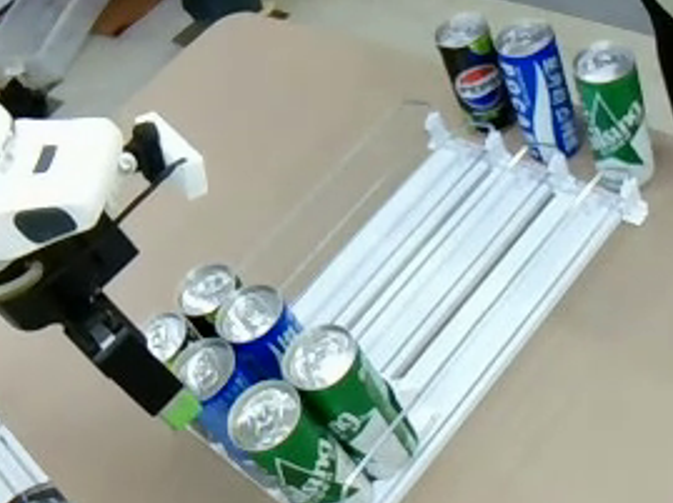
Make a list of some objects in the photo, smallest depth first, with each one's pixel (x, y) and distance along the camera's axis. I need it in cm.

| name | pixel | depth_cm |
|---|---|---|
| green soda can | [331, 371] | 57.4 |
| blue soda can | [211, 371] | 60.0 |
| blue soda can | [258, 321] | 61.7 |
| green soda can | [609, 86] | 70.0 |
| blue soda can | [531, 61] | 75.0 |
| black soda can | [466, 46] | 79.9 |

